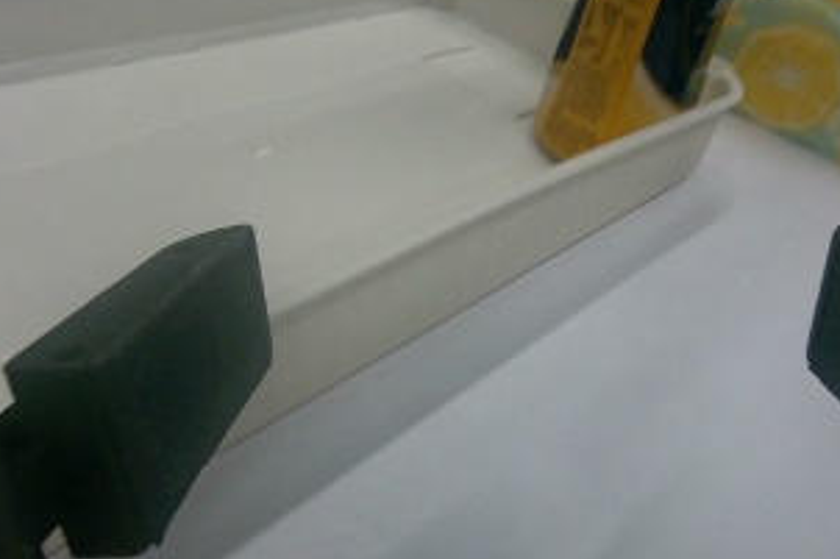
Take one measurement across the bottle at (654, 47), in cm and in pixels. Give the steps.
Real size ≈ 4.9 cm
Edge pixels: (572, 19), (706, 65)
Apparent size = sqrt((706 - 572)^2 + (65 - 19)^2) = 142 px
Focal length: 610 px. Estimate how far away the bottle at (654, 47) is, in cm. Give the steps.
Distance from the camera = focal length * real size / apparent size = 610 * 4.9 / 142 = 21.0 cm
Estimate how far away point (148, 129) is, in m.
0.215
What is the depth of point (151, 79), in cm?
24.0
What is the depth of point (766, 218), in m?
0.240
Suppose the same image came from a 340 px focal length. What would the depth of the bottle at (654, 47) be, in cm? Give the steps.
Distance from the camera = focal length * real size / apparent size = 340 * 4.9 / 142 = 11.7 cm
